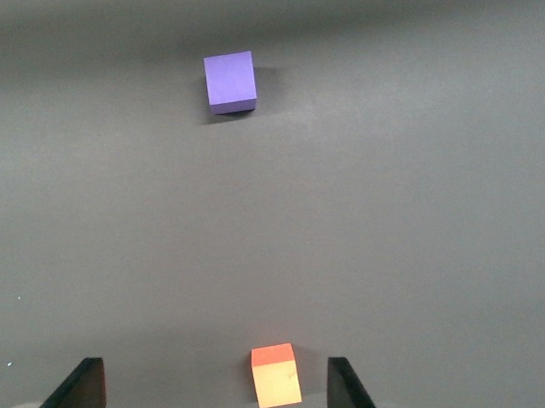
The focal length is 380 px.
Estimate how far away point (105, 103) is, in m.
0.55
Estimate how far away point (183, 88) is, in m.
0.54
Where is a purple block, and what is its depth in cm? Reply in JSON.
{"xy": [229, 80], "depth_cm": 48.2}
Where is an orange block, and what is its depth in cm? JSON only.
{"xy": [275, 374], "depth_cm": 52.9}
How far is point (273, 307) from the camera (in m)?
0.57
